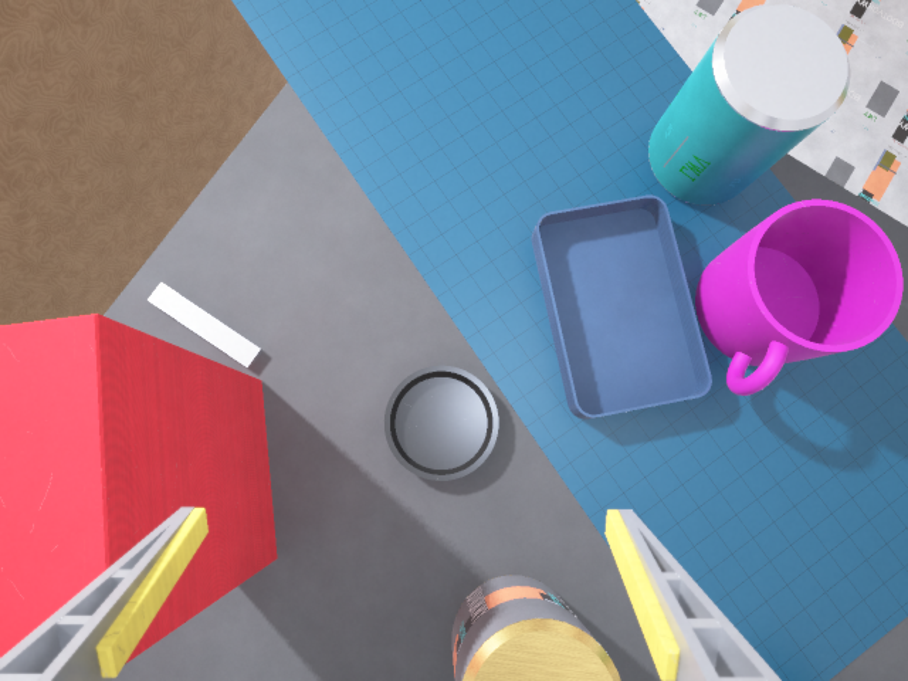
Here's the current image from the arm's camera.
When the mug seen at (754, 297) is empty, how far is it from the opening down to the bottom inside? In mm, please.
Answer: 68mm
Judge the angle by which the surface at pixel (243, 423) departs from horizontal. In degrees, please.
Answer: 90 deg
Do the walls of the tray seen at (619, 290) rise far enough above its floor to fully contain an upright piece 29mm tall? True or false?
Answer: False
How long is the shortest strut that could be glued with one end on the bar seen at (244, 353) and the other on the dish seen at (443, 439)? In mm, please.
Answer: 88mm
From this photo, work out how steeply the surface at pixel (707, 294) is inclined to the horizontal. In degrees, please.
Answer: 87 deg
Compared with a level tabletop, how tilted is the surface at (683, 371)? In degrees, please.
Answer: 0 deg
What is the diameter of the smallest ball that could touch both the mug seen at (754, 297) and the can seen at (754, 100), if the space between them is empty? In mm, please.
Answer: 29mm
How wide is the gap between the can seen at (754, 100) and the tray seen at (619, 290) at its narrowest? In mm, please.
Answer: 17mm
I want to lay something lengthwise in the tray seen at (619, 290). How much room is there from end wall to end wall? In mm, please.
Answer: 130mm
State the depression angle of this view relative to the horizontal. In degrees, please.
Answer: 80 deg
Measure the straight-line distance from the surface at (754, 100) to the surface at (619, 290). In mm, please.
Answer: 138mm
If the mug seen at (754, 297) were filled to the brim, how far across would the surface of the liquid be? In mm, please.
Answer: 79mm
